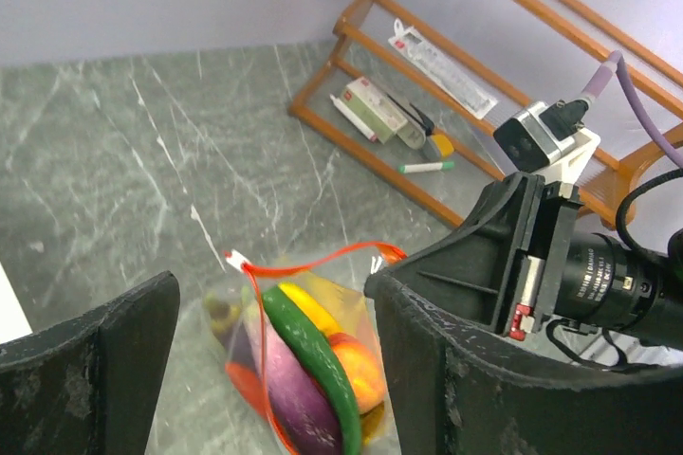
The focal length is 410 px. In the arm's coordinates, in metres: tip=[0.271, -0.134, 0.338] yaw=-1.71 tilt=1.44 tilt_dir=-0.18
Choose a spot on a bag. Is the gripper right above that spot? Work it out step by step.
Bag: pixel (288, 321)
Going straight down, the gripper lands at: (178, 405)
Offset right in the image ≈ 0.068 m
Offset up in the image ≈ 0.051 m
Image right, in the arm's axes = (cos(yaw), sin(yaw)) = (cos(-1.71), sin(-1.71)) = (-0.139, -0.990)
Image up, in the arm's axes = (-sin(yaw), cos(yaw)) = (0.990, -0.139)
Move = offset right × image right + offset up × image up = 0.068 × (-0.139, -0.990) + 0.051 × (0.990, -0.139) = (0.041, -0.074) m
Goal = tip + move = (0.271, -0.134) + (0.041, -0.074) = (0.312, -0.208) m
Distance to move = √(0.041² + (-0.074)²) = 0.085 m
Lined up (within 0.02 m)? 0.085 ≥ 0.02, so no
